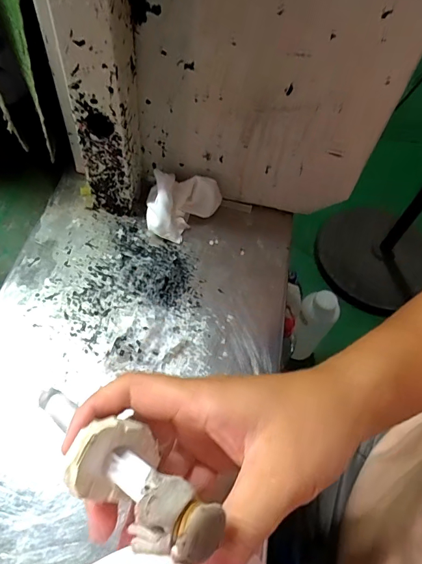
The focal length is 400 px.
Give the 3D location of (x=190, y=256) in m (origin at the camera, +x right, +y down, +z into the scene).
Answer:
(-0.019, -0.023, 0.357)

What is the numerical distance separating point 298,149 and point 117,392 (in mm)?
248

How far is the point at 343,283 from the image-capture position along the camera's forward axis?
1163mm

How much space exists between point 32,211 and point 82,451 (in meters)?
0.30

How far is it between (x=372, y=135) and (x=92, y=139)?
21.9 centimetres

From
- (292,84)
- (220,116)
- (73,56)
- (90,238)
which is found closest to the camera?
(73,56)

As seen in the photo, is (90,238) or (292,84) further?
(90,238)

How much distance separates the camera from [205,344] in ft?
1.03

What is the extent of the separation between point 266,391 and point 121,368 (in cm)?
14.0

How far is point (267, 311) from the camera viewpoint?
0.33m

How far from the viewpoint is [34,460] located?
0.841ft

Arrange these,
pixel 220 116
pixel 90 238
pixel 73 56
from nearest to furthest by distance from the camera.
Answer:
pixel 73 56
pixel 220 116
pixel 90 238

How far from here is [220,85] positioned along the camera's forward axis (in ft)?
0.98

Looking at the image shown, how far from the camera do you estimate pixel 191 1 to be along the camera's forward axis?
25.2 cm

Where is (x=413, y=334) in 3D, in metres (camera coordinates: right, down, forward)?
(0.120, 0.031, 0.236)

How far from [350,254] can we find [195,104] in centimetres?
96.6

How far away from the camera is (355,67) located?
0.884ft

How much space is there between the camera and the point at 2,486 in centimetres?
24.7

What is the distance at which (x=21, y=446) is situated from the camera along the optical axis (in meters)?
0.26

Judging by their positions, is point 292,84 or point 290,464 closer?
point 290,464

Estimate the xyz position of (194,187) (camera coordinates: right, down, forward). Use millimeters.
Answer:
(-16, -87, 361)

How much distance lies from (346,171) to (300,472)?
0.855ft

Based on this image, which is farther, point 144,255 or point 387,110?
point 144,255
